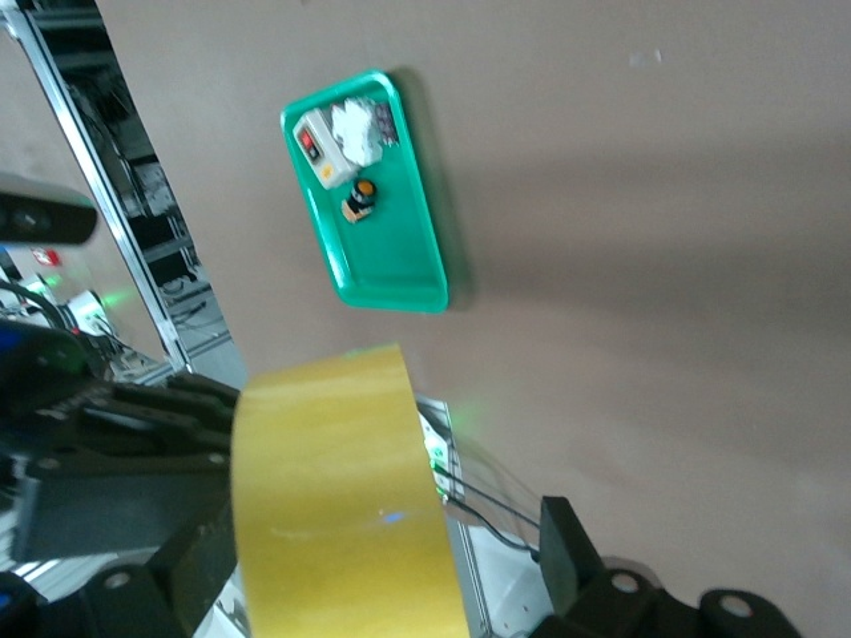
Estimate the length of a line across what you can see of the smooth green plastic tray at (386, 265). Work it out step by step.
Physical size ≈ 33.2 cm
Edge pixels: (334, 85), (391, 309)
Size in pixels = √((391 − 334)² + (309 − 85)²) = 231 px
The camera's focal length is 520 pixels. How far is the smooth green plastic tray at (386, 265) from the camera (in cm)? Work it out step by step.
Depth = focal length × physical size / size in pixels = 520 × 33.2 / 231 = 74.7 cm
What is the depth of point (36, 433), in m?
0.149
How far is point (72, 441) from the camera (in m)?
0.148
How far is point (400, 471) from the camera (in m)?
0.123
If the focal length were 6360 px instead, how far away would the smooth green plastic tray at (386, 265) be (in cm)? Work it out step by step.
Depth = focal length × physical size / size in pixels = 6360 × 33.2 / 231 = 914.1 cm
